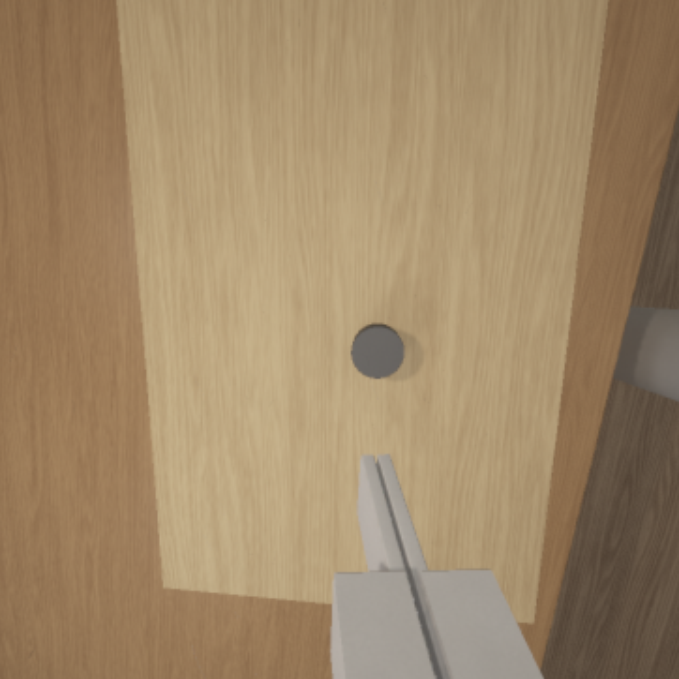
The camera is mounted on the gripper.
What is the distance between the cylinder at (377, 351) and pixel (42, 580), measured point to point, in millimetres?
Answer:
Somewhere around 478 mm.
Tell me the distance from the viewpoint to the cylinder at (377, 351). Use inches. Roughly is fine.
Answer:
Roughly 15 in.
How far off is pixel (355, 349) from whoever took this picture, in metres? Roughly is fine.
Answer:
Roughly 0.39 m.
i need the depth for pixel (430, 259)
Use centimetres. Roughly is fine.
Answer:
I'd say 42 cm.
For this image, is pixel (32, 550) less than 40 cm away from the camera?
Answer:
No.
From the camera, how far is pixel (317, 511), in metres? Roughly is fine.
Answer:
Looks like 0.45 m.
